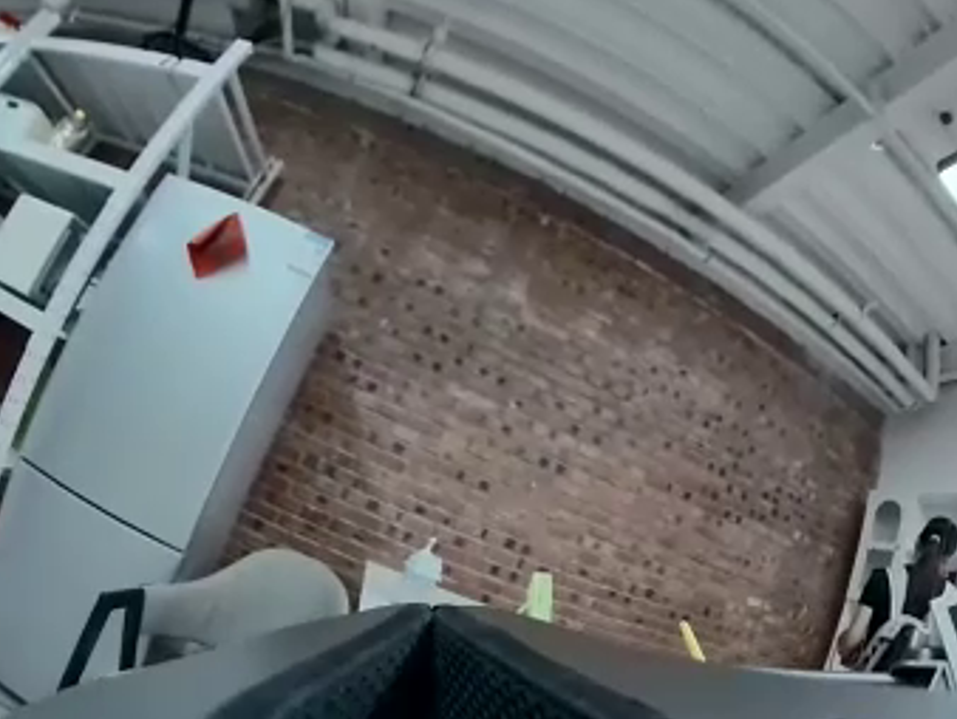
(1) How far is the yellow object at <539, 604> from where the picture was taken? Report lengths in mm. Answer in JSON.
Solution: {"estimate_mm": 959}
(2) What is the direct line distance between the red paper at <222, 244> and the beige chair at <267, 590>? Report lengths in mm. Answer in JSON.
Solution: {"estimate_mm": 843}
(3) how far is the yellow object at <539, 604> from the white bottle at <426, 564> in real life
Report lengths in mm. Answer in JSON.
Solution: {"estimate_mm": 299}
